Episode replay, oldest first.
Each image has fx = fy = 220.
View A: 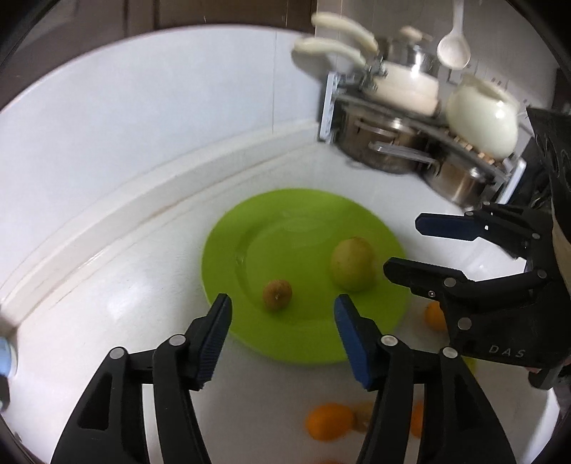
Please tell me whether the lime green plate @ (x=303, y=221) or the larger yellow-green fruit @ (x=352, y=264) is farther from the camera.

The lime green plate.

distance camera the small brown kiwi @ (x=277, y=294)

Approx. 18.1 cm.

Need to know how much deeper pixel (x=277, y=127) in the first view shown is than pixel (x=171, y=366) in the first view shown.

Approx. 31.6 cm.

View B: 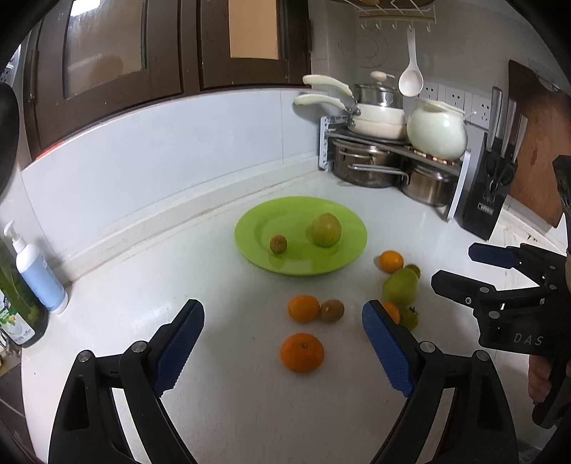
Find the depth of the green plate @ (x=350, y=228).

Approx. 37.0 cm.

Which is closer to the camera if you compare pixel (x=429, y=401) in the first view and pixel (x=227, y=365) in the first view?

Pixel (x=429, y=401) in the first view.

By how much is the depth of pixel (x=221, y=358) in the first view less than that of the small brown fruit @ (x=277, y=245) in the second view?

15.8 cm.

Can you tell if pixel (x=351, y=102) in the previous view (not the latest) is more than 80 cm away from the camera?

No.

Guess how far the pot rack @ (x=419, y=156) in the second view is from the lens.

Approx. 39.0 cm.

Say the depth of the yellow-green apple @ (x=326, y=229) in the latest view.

Approx. 32.6 cm.

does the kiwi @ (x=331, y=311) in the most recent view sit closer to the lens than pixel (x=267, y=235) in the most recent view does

Yes.

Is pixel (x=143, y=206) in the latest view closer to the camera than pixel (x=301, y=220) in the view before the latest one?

No.

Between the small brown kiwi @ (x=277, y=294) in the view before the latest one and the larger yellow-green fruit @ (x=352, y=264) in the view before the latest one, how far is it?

Approx. 7.1 cm.

